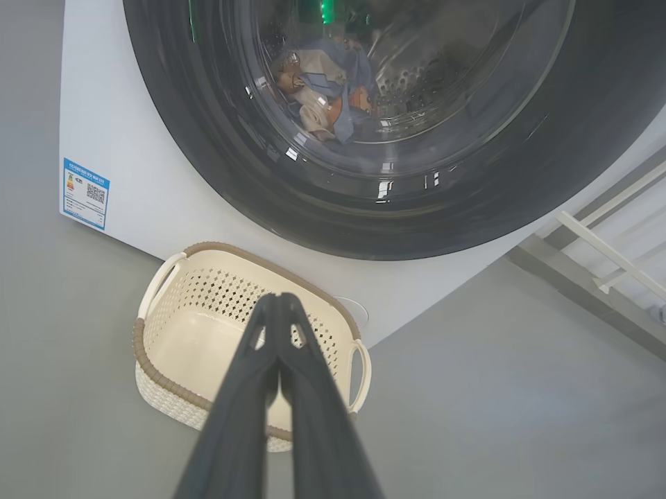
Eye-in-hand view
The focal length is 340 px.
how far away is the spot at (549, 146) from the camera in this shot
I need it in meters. about 0.325 m
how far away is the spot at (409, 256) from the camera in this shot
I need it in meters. about 0.408 m
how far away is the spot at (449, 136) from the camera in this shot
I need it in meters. about 0.380 m
